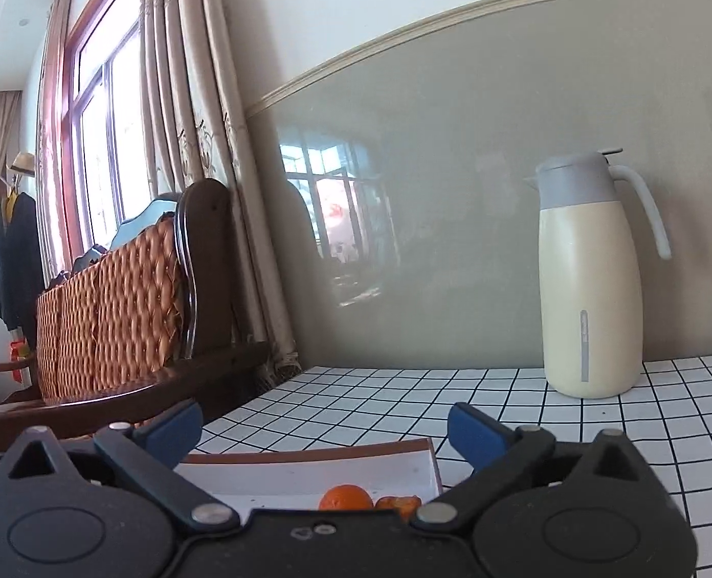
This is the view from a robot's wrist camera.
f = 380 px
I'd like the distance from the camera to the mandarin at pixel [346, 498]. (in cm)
About 23.2 cm.
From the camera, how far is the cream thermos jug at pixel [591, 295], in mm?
349 mm or so.
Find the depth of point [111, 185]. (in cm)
It's 129.0 cm away.
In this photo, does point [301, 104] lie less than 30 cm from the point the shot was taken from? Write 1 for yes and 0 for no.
0
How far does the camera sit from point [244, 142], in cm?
Its depth is about 70.7 cm.
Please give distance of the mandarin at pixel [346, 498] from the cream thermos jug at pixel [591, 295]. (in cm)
About 31.3 cm.
